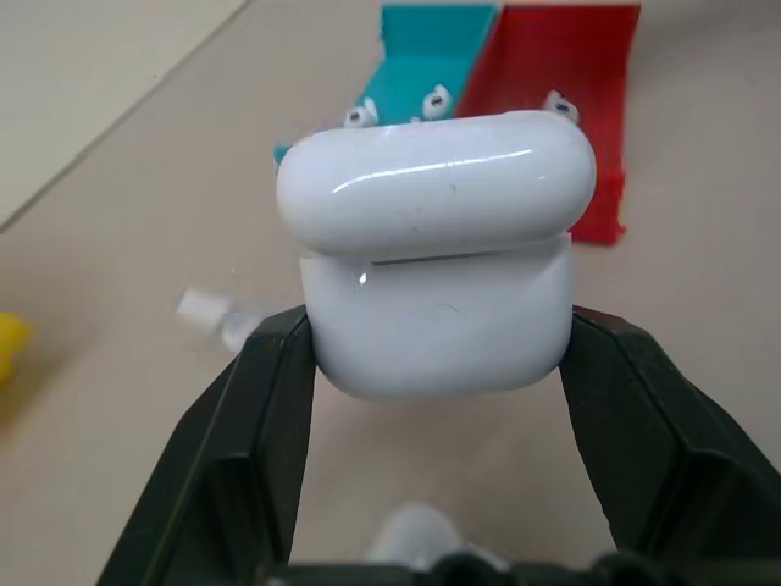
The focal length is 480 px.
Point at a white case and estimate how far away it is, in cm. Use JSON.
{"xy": [437, 281], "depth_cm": 8.0}
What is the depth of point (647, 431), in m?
0.065
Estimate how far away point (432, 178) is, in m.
0.070
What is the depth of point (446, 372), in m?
0.083
